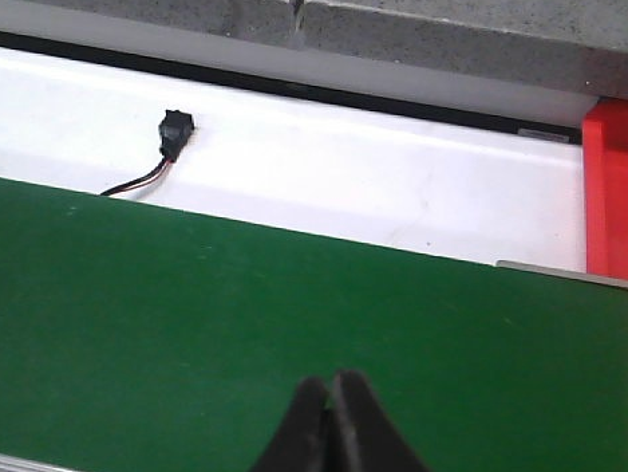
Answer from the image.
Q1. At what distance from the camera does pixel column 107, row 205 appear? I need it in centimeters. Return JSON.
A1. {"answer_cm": 37.1}

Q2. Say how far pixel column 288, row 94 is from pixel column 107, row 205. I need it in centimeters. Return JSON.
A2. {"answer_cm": 20.8}

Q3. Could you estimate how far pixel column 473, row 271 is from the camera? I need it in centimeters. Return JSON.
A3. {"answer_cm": 35.1}

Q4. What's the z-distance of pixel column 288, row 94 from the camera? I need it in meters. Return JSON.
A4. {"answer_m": 0.530}

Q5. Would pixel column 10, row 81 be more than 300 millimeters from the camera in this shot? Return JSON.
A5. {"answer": true}

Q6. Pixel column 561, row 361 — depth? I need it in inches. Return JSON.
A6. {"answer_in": 12.8}

